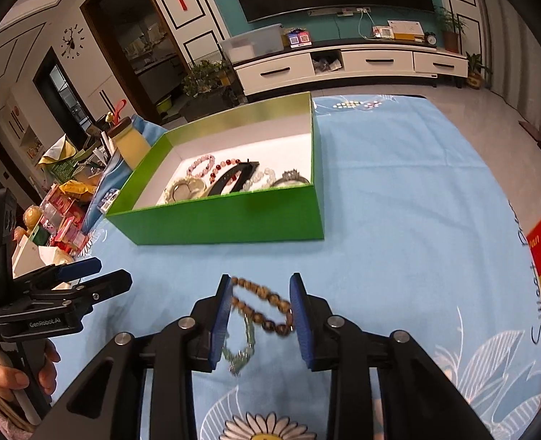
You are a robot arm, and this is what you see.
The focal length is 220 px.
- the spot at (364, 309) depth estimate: 16 centimeters
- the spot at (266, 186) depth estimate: 28 centimeters
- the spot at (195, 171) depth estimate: 37 centimeters
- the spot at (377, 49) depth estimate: 114 centimeters
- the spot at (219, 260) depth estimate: 23 centimeters
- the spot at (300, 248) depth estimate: 21 centimeters
